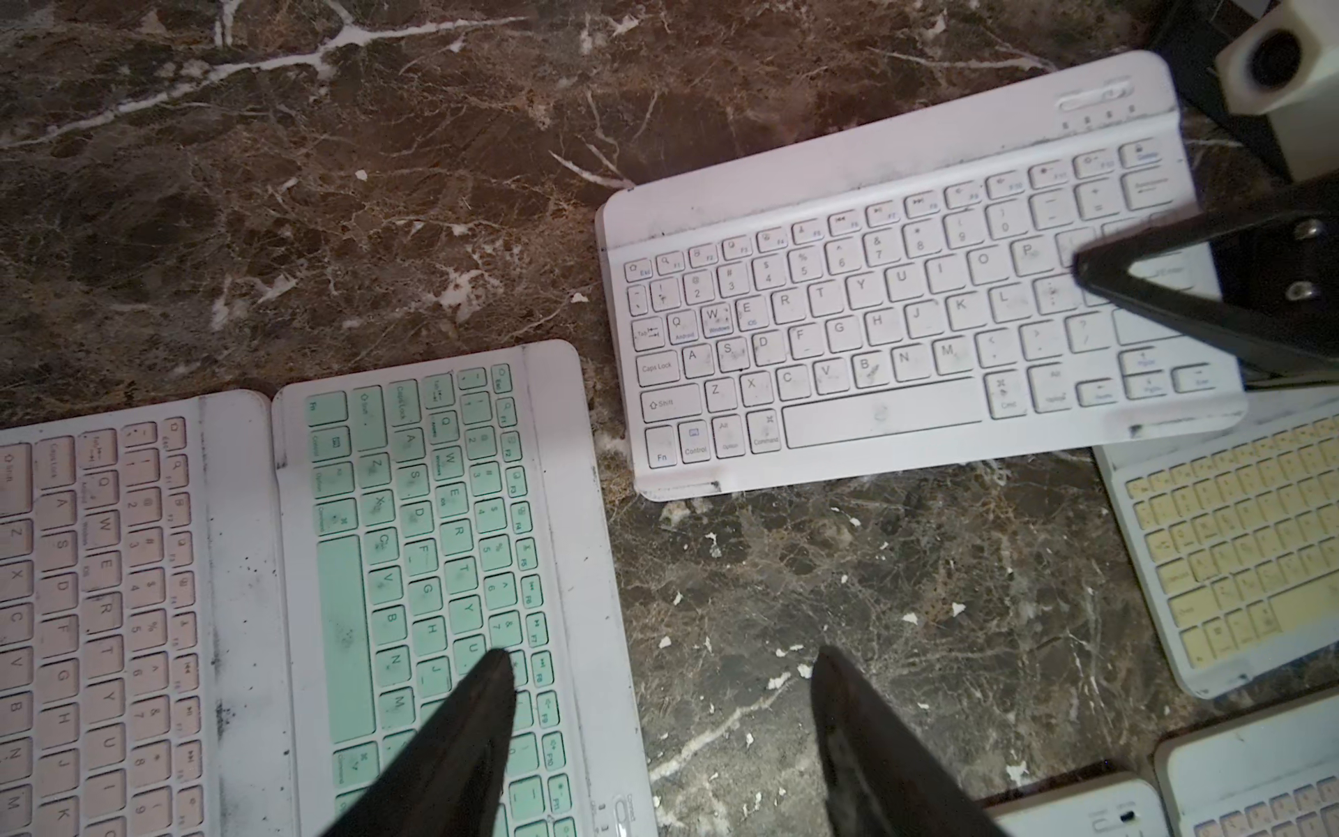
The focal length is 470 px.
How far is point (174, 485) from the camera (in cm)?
21.7
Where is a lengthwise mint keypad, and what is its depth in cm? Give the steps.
Position in the image: (429, 559)
Edge pixels: (322, 615), (553, 598)
Size in pixels = sqrt((553 - 322)**2 + (615 - 598)**2) = 232 px
True size ~ 10.4 cm
Depth = focal length * true size / size in pixels = 470 * 10.4 / 232 = 21.1 cm
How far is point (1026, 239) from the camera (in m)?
0.20
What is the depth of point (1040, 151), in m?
0.20
